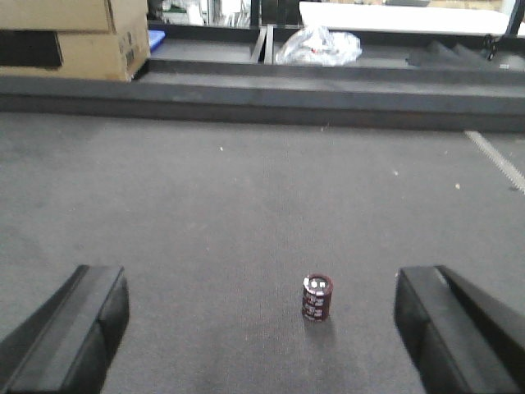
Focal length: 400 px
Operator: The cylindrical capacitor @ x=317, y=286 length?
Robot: 0.048 m
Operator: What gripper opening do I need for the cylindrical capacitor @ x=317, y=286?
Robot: 0.028 m
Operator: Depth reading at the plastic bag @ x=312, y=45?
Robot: 1.422 m
